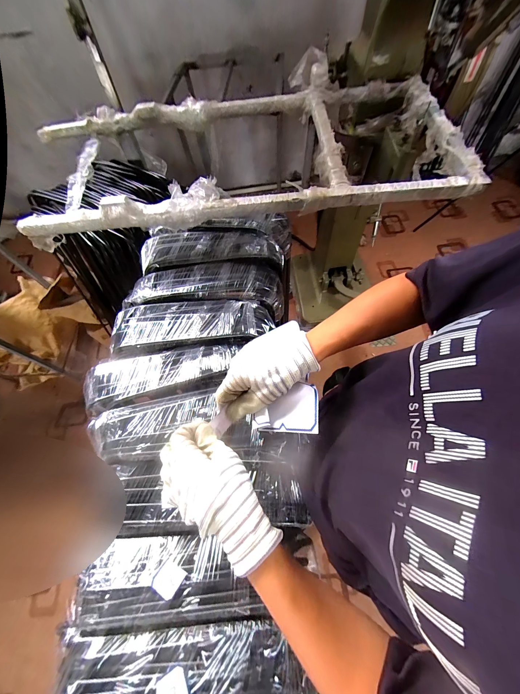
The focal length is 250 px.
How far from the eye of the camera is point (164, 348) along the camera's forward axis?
1.656ft

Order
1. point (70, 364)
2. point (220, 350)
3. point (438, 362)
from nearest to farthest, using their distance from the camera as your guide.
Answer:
point (438, 362), point (220, 350), point (70, 364)

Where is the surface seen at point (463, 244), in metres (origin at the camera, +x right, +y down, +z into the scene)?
(1.410, -0.711, 1.783)

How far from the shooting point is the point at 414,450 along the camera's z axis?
194 mm

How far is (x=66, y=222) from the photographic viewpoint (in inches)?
21.04

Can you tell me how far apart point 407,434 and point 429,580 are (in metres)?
0.090

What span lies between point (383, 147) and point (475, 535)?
102.7 cm

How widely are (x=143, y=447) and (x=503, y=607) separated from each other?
0.418m

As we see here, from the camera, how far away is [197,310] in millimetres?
542

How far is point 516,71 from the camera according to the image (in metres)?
1.434

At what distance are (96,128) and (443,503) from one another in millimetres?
1126

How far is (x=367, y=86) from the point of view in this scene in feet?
2.317

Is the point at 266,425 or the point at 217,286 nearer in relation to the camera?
the point at 266,425

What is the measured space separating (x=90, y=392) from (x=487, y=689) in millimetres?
547

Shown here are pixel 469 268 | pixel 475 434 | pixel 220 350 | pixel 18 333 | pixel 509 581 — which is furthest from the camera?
pixel 18 333

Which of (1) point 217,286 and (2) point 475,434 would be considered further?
(1) point 217,286

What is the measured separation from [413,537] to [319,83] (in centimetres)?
103.8

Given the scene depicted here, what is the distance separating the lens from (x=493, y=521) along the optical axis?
13.2 centimetres

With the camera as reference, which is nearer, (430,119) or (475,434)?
(475,434)

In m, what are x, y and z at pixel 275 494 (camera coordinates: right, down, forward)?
(0.022, 0.227, 0.386)

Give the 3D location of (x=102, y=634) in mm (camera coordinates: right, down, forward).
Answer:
(-213, 388, 335)

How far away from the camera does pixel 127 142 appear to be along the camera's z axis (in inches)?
31.67

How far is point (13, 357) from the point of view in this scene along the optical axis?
1240mm
